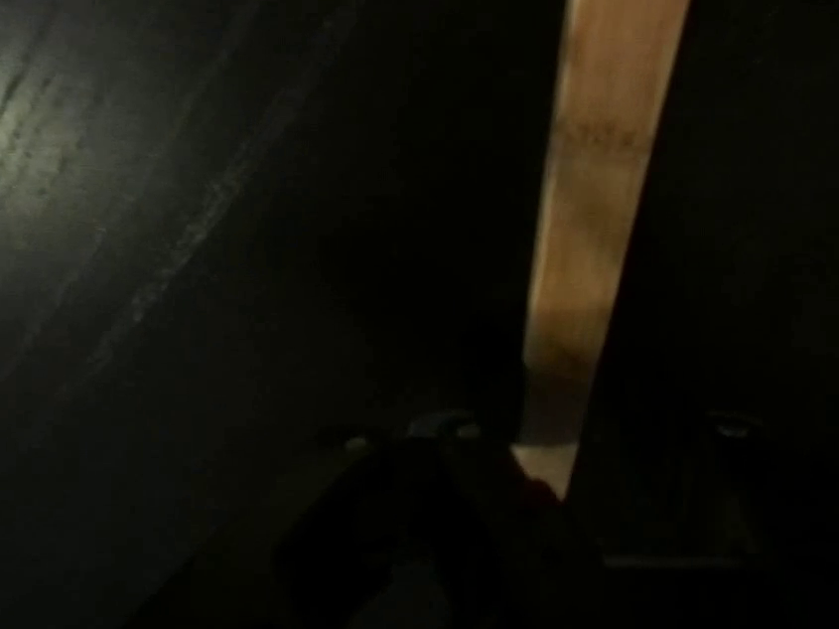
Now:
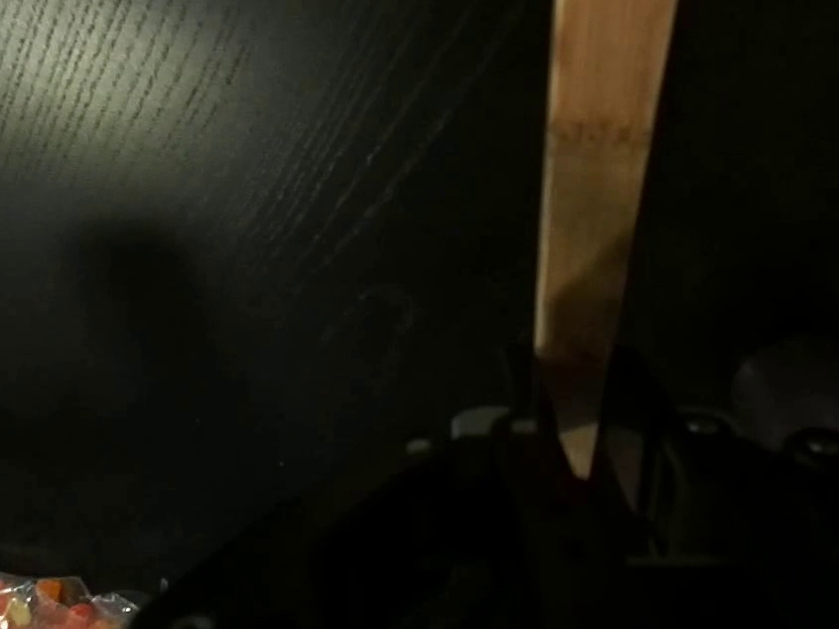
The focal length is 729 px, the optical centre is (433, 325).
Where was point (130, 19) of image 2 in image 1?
out of view
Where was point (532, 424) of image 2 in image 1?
on the gripper
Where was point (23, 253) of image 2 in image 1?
out of view
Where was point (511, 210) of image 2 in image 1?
[345, 389]
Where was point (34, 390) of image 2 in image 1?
out of view
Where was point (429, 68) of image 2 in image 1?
[173, 121]
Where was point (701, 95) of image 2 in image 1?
[686, 199]
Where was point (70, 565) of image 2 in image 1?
out of view
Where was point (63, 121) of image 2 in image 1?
out of view
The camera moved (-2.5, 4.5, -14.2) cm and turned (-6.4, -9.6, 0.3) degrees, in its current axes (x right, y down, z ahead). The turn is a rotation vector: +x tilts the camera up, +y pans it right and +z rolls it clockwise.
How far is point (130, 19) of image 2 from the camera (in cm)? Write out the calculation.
Same point in image 1: out of view, so can't triangulate
Estimated depth ≈ 28.5 cm
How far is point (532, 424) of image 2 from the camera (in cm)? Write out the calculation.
Same point in image 1: it moves with the camera, so can't triangulate
Estimated depth ≈ 13.0 cm
